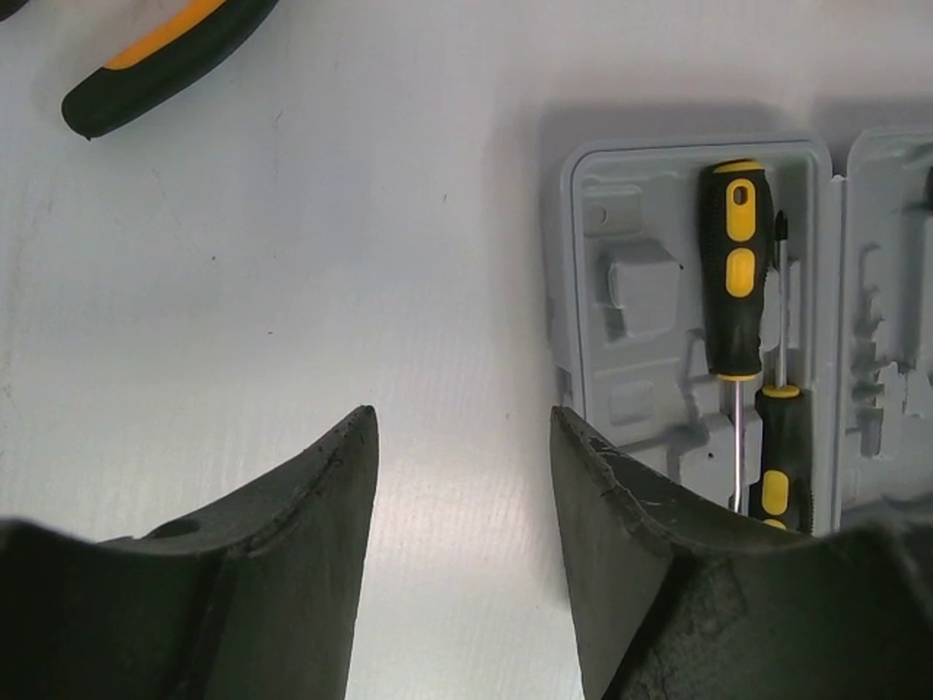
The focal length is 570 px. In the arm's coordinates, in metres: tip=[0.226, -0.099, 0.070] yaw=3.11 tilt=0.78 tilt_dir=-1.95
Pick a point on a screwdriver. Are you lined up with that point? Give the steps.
Screwdriver: at (736, 207)
Going straight down, the gripper lands at: (412, 378)
Error right in the picture ≈ 0.120 m
Error up in the picture ≈ 0.061 m
Picture right, in the arm's axes = (cos(yaw), sin(yaw)) = (cos(3.11), sin(3.11)) = (-1.000, 0.032)
Picture up, in the arm's axes = (-sin(yaw), cos(yaw)) = (-0.032, -1.000)
Move = error right × picture right + error up × picture up = 0.120 × (-1.000, 0.032) + 0.061 × (-0.032, -1.000) = (-0.122, -0.057) m
New position = tip + move = (0.226, -0.099) + (-0.122, -0.057) = (0.104, -0.156) m
Length of the move = √((-0.122)² + (-0.057)²) = 0.135 m
Lined up (within 0.02 m)? 0.135 ≥ 0.02, so no
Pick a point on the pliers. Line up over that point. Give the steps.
Pliers: at (206, 32)
Going straight down, the gripper lands at: (412, 378)
Error right in the picture ≈ -0.059 m
Error up in the picture ≈ 0.105 m
Picture right, in the arm's axes = (cos(yaw), sin(yaw)) = (cos(3.11), sin(3.11)) = (-1.000, 0.032)
Picture up, in the arm's axes = (-sin(yaw), cos(yaw)) = (-0.032, -1.000)
Move = error right × picture right + error up × picture up = -0.059 × (-1.000, 0.032) + 0.105 × (-0.032, -1.000) = (0.056, -0.107) m
New position = tip + move = (0.226, -0.099) + (0.056, -0.107) = (0.282, -0.206) m
Length of the move = √(0.056² + (-0.107)²) = 0.121 m
Lined up before the move (within 0.02 m)? 0.121 ≥ 0.02, so no
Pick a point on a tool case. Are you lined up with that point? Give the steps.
Tool case: at (620, 203)
Going straight down, the gripper lands at: (412, 378)
Error right in the picture ≈ 0.081 m
Error up in the picture ≈ 0.064 m
Picture right, in the arm's axes = (cos(yaw), sin(yaw)) = (cos(3.11), sin(3.11)) = (-1.000, 0.032)
Picture up, in the arm's axes = (-sin(yaw), cos(yaw)) = (-0.032, -1.000)
Move = error right × picture right + error up × picture up = 0.081 × (-1.000, 0.032) + 0.064 × (-0.032, -1.000) = (-0.083, -0.061) m
New position = tip + move = (0.226, -0.099) + (-0.083, -0.061) = (0.143, -0.160) m
Length of the move = √((-0.083)² + (-0.061)²) = 0.103 m
Lined up (within 0.02 m)? 0.103 ≥ 0.02, so no
